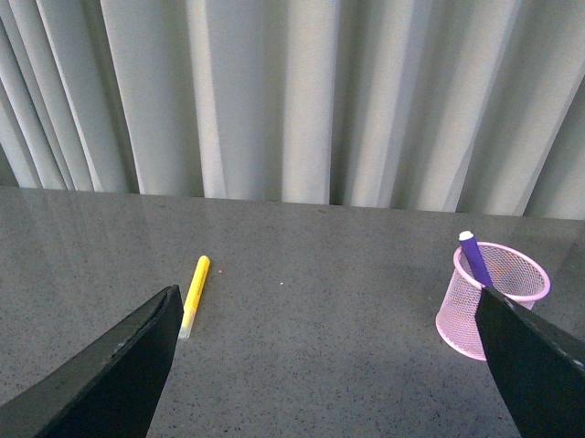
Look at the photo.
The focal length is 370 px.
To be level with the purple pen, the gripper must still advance 23.7 centimetres.
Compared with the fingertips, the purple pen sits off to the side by 17.7 centimetres to the right.
